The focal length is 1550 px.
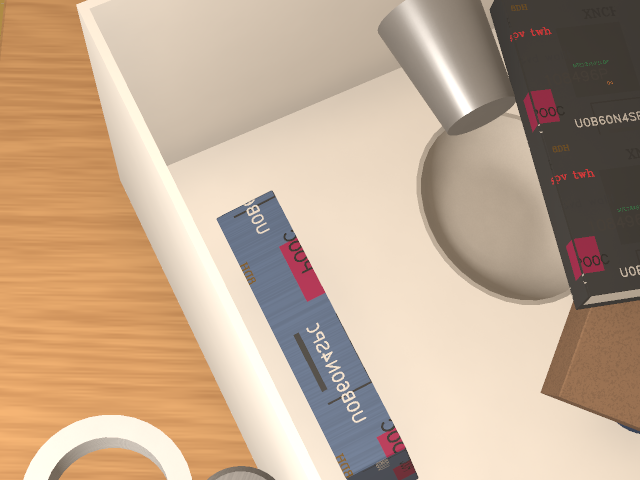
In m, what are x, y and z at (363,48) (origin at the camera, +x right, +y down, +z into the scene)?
(0.029, -0.127, 1.025)

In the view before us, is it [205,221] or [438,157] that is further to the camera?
[205,221]

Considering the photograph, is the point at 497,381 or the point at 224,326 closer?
the point at 224,326

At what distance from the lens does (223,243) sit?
3.351ft

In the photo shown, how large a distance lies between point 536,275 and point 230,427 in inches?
8.41

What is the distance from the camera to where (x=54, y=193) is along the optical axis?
1038mm

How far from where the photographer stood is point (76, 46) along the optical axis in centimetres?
108.3

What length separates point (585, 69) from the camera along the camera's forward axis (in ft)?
2.994

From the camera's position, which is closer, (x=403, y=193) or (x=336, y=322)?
(x=336, y=322)

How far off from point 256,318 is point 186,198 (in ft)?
0.321

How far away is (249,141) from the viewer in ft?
3.450

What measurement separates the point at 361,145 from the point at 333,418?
242 millimetres

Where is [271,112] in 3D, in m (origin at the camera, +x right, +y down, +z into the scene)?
(-0.033, -0.086, 1.045)

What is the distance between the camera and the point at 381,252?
1.020 metres

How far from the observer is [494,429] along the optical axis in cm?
97.3

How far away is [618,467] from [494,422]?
0.081 metres

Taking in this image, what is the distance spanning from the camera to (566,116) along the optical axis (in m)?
0.898
